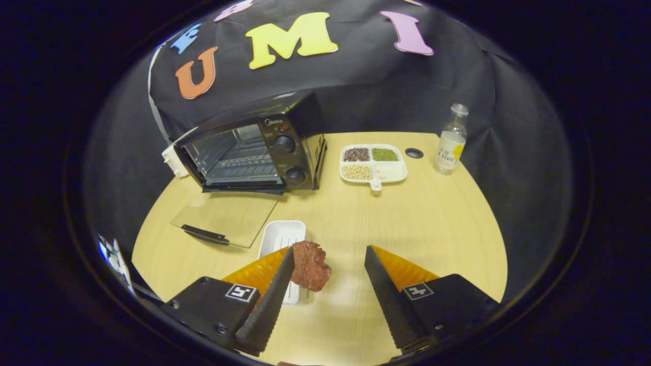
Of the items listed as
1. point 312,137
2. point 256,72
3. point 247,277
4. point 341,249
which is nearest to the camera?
point 247,277

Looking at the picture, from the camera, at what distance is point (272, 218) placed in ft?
1.038

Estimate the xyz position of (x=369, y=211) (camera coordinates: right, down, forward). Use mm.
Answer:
(73, 55, 298)

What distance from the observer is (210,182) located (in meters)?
0.373

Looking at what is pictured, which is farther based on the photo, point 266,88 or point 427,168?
point 266,88

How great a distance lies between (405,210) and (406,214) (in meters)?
0.012

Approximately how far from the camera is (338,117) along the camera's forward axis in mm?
583

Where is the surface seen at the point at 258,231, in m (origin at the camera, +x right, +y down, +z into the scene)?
(-0.142, 0.105, 0.292)

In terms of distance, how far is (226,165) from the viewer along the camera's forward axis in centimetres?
41.1

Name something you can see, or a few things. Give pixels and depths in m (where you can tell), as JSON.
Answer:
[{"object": "table", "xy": [433, 219], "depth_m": 0.258}, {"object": "small clear bottle", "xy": [450, 140]}, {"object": "black round grommet", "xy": [414, 152], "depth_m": 0.414}, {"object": "black toaster oven", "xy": [254, 147], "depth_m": 0.463}, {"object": "white divided plate", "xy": [389, 172], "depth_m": 0.350}, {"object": "white tray", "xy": [279, 236], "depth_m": 0.257}]

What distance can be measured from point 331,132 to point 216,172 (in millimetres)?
461

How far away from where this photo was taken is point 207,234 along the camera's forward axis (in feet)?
0.771

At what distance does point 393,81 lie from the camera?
444 mm

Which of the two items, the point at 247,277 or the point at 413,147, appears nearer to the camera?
the point at 247,277

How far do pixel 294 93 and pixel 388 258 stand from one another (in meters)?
0.438

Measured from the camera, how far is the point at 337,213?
305 millimetres

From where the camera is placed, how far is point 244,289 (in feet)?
0.208

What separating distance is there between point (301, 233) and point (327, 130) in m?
0.508
